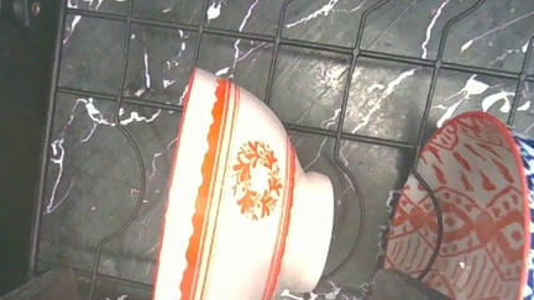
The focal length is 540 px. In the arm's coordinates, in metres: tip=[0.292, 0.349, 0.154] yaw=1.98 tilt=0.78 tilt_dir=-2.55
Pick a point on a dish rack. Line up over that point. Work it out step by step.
Dish rack: pixel (394, 20)
Spot straight below the gripper: (214, 262)
Gap right in the image: about 0.066 m
Gap up in the image: about 0.097 m
Image right, in the arm's axes = (cos(yaw), sin(yaw)) = (cos(1.98), sin(1.98)) = (-0.398, 0.917)
Image up, in the arm's axes = (-sin(yaw), cos(yaw)) = (-0.917, -0.398)
Move = gap right * image right + gap up * image up = 0.066 * (-0.398, 0.917) + 0.097 * (-0.917, -0.398) = (-0.115, 0.022) m
Goal = tip + move = (0.292, 0.349) + (-0.115, 0.022) = (0.177, 0.371) m
Distance to move = sqrt((-0.115)^2 + 0.022^2) = 0.117 m
Already lined up (within 0.02 m)? 0.117 >= 0.02, so no
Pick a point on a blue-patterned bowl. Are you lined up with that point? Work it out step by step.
Blue-patterned bowl: pixel (523, 262)
Spot straight below the gripper: (214, 262)
Gap right in the image: about 0.087 m
Gap up in the image: about 0.004 m
Image right, in the arm's axes = (cos(yaw), sin(yaw)) = (cos(1.98), sin(1.98)) = (-0.398, 0.917)
Image up, in the arm's axes = (-sin(yaw), cos(yaw)) = (-0.917, -0.398)
Move = gap right * image right + gap up * image up = 0.087 * (-0.398, 0.917) + 0.004 * (-0.917, -0.398) = (-0.038, 0.078) m
Goal = tip + move = (0.292, 0.349) + (-0.038, 0.078) = (0.254, 0.427) m
Distance to move = sqrt((-0.038)^2 + 0.078^2) = 0.087 m
Lined up (within 0.02 m)? 0.087 >= 0.02, so no
